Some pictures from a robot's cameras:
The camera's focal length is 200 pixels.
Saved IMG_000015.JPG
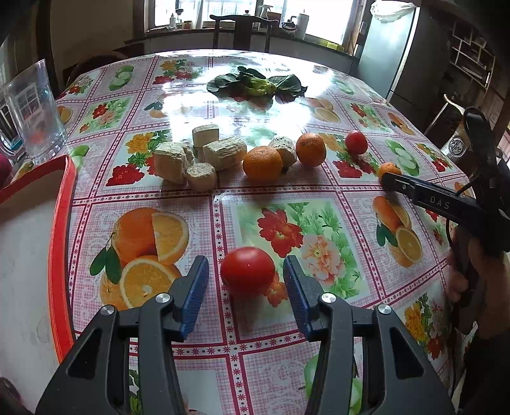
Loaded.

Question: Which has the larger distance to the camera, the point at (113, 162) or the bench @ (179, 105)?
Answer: The bench @ (179, 105).

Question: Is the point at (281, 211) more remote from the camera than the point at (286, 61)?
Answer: No.

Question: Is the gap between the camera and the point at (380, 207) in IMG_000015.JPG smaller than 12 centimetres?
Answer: No.

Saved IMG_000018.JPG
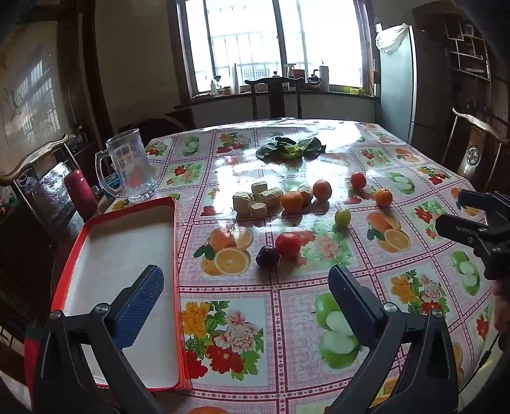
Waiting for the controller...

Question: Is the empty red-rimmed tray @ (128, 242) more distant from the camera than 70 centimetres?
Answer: No.

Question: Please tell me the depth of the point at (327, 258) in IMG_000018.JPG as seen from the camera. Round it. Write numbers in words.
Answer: Twenty-three centimetres.

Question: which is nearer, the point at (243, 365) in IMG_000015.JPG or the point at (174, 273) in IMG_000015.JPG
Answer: The point at (243, 365) in IMG_000015.JPG.

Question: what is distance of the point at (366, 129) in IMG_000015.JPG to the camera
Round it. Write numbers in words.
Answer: Twenty-nine centimetres.

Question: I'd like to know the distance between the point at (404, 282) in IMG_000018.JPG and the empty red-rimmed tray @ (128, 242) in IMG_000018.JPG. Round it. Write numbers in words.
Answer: Forty-two centimetres.

